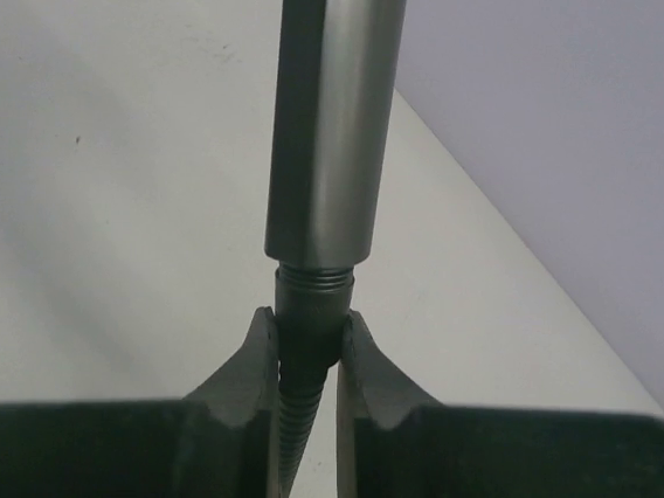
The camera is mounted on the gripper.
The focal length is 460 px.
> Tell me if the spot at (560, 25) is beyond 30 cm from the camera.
yes
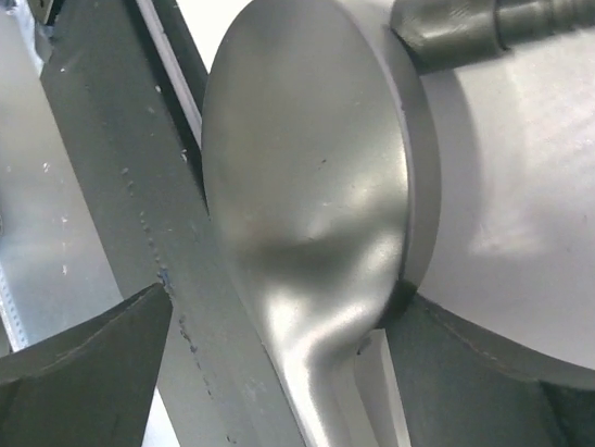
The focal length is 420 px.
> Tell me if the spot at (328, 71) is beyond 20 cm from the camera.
no
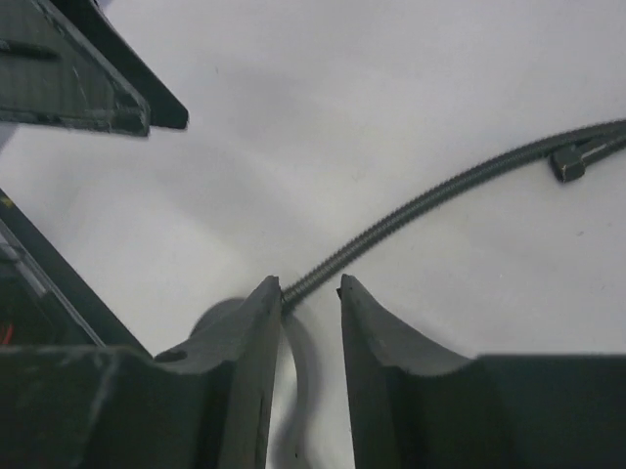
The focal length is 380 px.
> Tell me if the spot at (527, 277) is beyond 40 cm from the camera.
no
